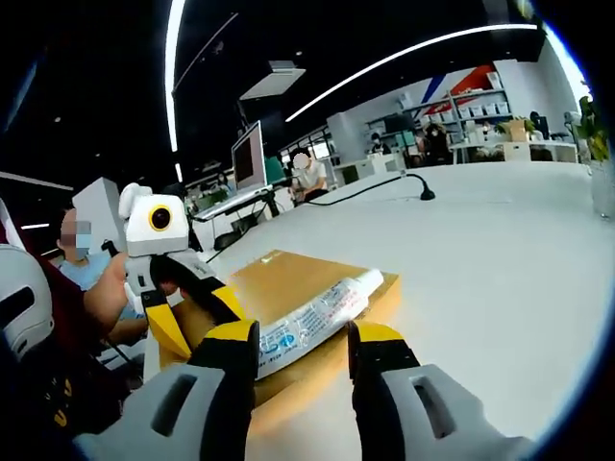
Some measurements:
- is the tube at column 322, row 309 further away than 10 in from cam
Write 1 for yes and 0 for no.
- 0
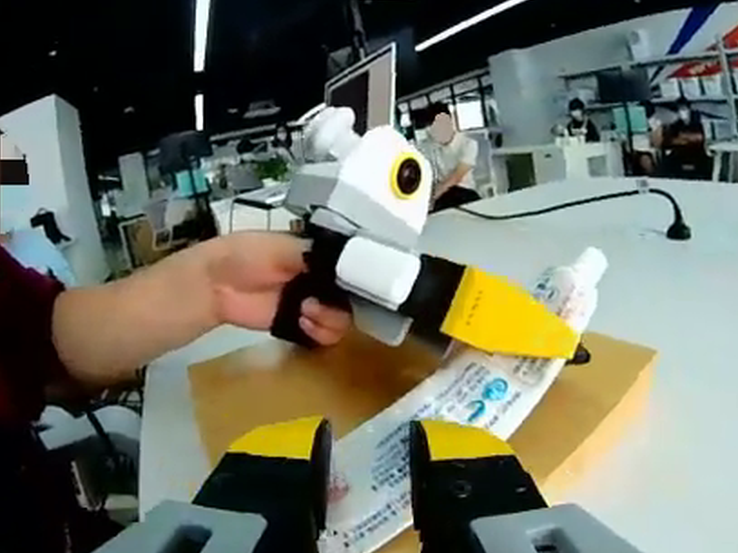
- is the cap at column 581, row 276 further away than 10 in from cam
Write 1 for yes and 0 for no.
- 0
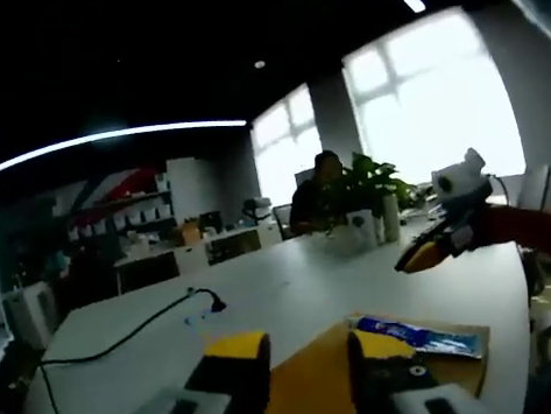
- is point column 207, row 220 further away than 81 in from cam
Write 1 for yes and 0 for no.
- 1
